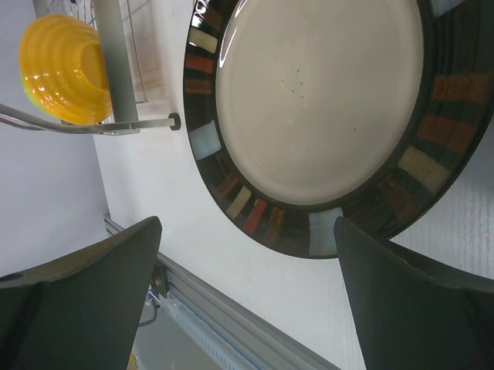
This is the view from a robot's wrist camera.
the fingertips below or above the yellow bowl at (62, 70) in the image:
below
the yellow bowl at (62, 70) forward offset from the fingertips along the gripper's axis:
23 centimeters
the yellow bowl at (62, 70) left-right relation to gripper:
left
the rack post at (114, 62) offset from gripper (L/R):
left: 16 centimeters
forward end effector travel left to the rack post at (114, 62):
26 centimeters
